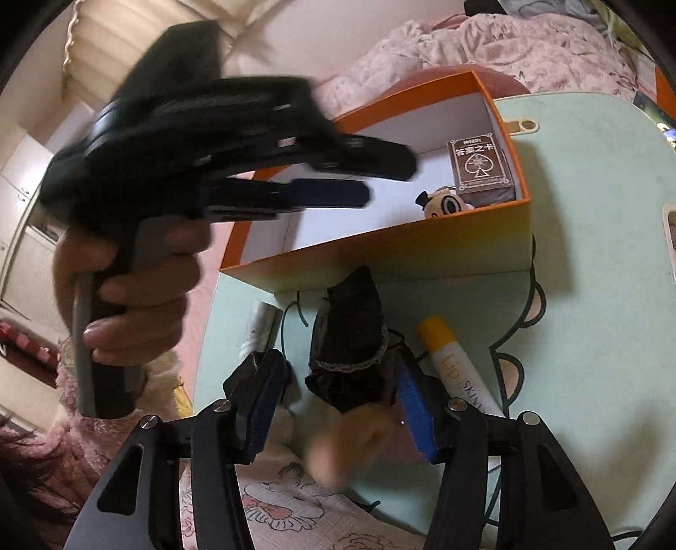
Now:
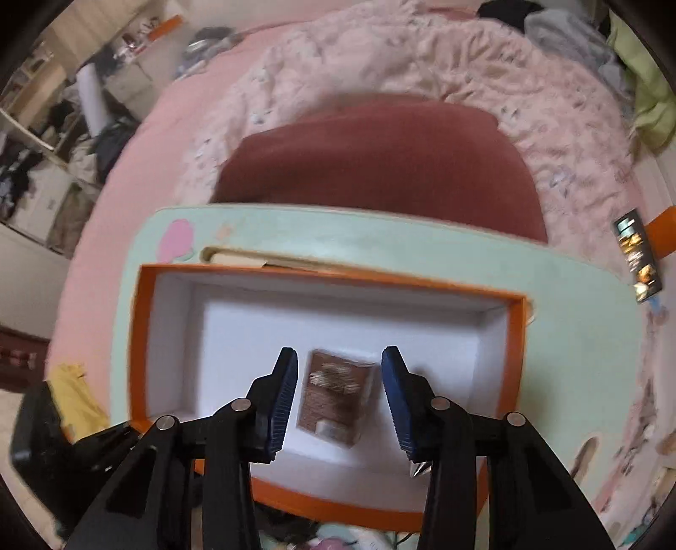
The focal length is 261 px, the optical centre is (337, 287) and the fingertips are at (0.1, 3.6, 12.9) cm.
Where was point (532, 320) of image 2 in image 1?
[535, 130]
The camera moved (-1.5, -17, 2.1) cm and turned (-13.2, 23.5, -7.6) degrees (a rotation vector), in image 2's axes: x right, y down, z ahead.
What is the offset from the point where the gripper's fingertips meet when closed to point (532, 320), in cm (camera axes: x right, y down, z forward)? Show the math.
Same point in image 1: (535, 130)
Lens distortion: too large to triangulate
Depth: about 14.5 cm
Right of the camera: about 13.7 cm
Down from the camera: about 2.4 cm
Offset = (right, down, depth) - fingertips = (13.7, 2.4, 14.5) - (0.1, 3.6, 12.9) = (13.6, -1.2, 1.6) cm
Between the fingers? no
